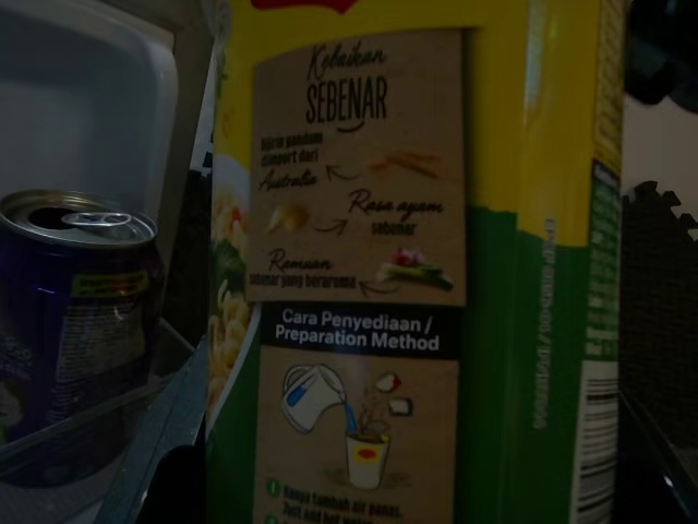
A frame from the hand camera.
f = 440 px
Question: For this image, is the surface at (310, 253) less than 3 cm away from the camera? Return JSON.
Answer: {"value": false}

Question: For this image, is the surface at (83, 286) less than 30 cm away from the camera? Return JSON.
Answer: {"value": true}

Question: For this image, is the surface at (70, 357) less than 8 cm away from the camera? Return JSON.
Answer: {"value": false}

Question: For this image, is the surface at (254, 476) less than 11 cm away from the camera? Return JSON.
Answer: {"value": true}

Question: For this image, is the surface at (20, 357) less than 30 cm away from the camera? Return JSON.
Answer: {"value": true}

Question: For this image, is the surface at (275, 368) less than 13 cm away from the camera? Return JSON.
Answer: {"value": true}

